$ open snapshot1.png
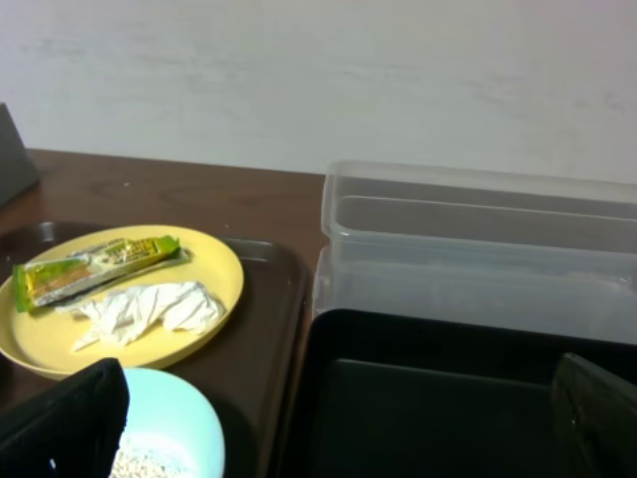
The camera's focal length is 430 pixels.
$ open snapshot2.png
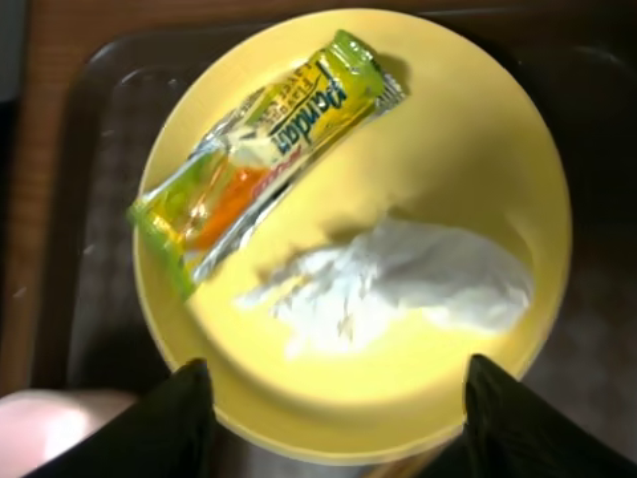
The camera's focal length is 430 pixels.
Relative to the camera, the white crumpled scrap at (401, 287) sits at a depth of 175mm.
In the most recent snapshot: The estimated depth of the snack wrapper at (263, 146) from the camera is 196mm.
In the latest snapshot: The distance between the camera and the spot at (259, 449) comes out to 204mm.
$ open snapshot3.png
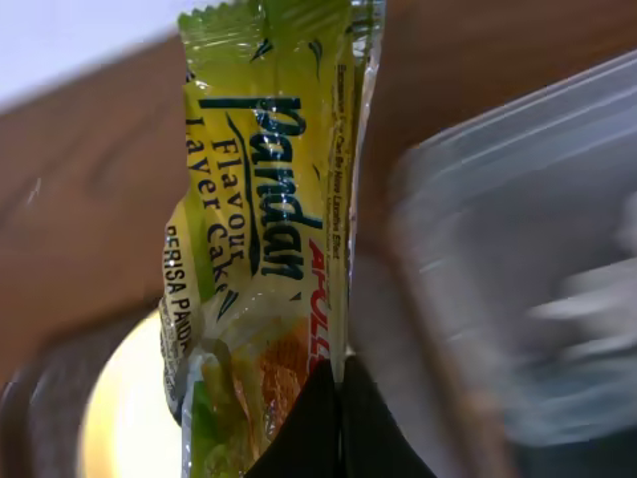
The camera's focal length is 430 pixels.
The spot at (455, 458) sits 249mm from the camera.
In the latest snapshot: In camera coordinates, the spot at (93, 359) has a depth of 309mm.
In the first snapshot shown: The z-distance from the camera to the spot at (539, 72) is 519mm.
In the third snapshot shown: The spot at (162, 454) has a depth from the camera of 278mm.
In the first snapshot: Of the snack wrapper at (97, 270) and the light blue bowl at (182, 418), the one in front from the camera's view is the light blue bowl.
